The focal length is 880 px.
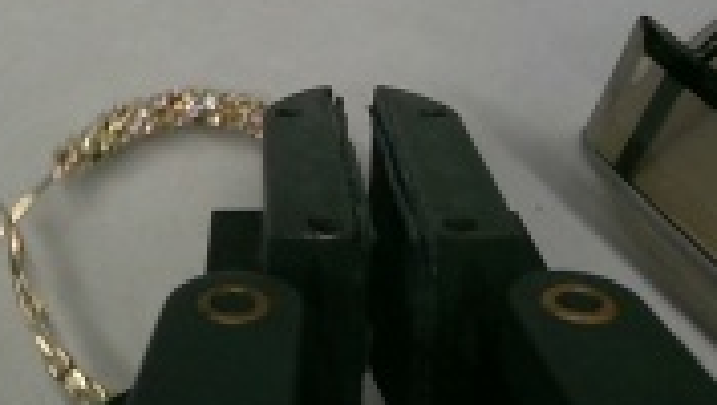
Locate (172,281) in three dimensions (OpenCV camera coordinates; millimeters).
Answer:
(-24, 10, 112)

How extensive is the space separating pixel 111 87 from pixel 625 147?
6.9cm

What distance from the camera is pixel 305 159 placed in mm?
85

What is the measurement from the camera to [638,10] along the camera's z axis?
0.126 meters

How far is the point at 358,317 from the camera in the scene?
0.078m

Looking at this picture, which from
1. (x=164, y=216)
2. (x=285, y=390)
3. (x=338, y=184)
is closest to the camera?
(x=285, y=390)

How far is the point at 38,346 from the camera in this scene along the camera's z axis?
0.356 ft

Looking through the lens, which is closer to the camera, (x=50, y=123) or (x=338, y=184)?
(x=338, y=184)

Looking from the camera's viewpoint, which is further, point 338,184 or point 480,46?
point 480,46

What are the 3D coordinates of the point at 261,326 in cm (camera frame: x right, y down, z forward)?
(-0.8, 0.9, 6.8)

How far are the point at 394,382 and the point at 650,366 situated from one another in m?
0.026

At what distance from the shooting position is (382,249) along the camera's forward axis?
0.087 m

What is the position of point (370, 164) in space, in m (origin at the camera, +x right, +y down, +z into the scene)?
(0.001, -0.004, 0.096)

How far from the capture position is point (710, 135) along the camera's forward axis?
0.104m

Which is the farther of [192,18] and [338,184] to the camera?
[192,18]

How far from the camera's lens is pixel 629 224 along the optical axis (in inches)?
4.52

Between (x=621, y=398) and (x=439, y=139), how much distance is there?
0.114 ft

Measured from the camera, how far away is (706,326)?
0.361 feet

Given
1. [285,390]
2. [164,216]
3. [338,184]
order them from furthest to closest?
[164,216], [338,184], [285,390]

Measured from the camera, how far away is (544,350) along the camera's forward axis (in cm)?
6.6

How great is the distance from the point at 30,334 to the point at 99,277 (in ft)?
0.035

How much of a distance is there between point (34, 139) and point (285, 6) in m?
0.041

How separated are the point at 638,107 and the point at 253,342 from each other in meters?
0.056
